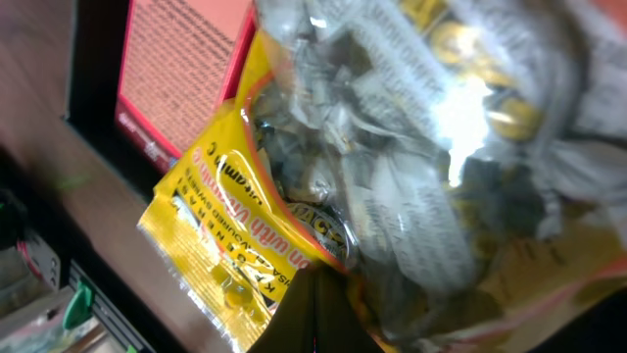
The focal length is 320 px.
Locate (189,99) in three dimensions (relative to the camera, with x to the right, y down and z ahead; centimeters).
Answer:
(-4.5, -2.8, 11.9)

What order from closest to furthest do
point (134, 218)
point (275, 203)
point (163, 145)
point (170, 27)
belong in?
1. point (275, 203)
2. point (170, 27)
3. point (163, 145)
4. point (134, 218)

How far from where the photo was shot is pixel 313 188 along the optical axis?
0.085 metres

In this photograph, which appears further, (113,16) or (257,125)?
(113,16)

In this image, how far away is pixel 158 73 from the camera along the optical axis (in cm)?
12.3

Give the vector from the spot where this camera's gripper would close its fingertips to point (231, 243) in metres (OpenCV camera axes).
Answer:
(-0.024, -0.014, 0.003)

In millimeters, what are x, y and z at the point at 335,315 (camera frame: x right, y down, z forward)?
(5, 29, 64)

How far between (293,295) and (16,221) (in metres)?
0.429

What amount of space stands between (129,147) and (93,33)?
5.0cm

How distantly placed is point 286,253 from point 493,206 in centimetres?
5.3

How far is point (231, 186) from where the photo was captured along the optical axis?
3.68 inches

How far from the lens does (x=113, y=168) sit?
144 millimetres

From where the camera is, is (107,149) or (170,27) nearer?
(170,27)

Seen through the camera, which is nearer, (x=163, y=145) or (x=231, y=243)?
(x=231, y=243)

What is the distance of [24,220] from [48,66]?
184 mm

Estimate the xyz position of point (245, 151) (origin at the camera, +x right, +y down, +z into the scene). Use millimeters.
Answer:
(-18, -7, 90)

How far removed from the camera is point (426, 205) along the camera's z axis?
6.9cm

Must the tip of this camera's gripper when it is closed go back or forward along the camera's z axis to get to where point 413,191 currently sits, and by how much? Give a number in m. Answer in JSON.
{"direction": "back", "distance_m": 0.025}

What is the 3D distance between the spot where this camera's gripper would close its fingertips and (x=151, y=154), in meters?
0.096

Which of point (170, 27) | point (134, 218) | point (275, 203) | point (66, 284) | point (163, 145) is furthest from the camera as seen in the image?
point (66, 284)

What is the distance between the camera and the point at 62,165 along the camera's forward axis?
32.8 cm

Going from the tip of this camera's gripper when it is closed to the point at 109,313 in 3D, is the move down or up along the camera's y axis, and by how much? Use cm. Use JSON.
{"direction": "down", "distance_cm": 11.3}

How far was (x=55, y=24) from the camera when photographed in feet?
0.850

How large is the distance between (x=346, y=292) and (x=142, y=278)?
1.010 feet

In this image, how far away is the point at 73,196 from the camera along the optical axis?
337mm

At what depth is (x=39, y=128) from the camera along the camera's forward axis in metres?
0.327

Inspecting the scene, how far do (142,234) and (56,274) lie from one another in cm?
14.7
